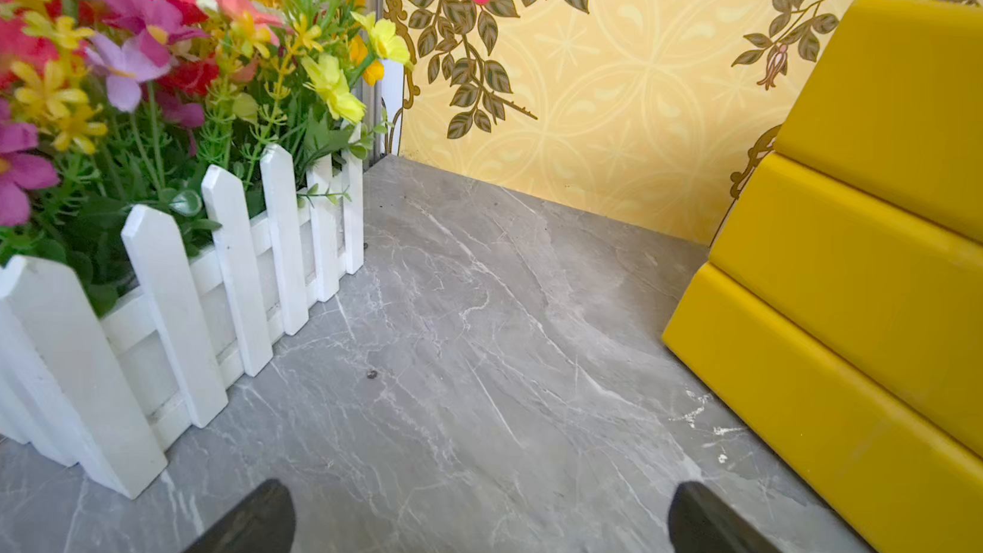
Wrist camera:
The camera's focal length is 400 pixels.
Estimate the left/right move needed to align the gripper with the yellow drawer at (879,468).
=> 21.0 cm right
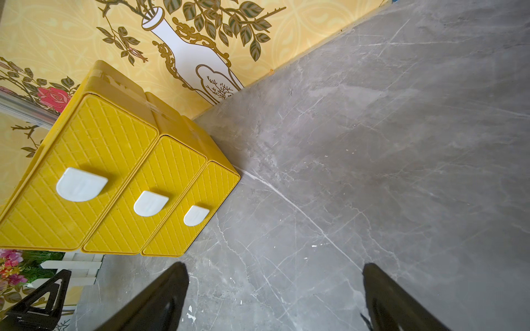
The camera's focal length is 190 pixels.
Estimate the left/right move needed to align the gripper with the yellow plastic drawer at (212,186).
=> 9.9 cm left
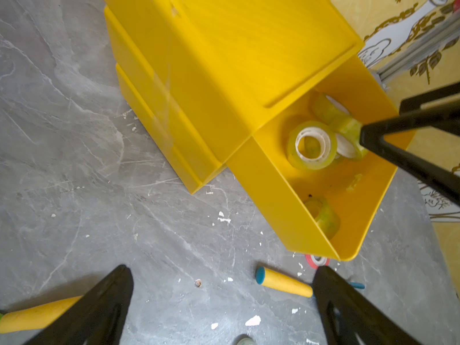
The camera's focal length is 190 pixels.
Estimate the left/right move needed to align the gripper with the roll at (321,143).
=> 10.9 cm right
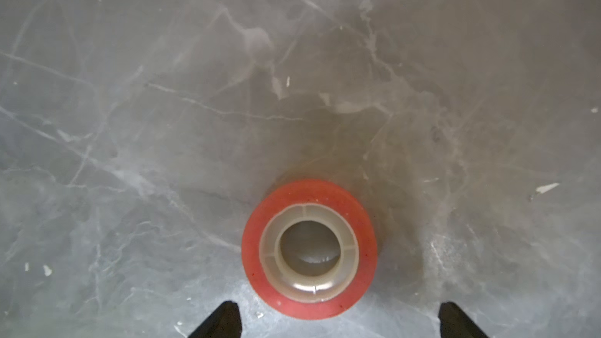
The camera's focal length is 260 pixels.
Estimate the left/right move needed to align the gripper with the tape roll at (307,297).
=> 1.2 cm left
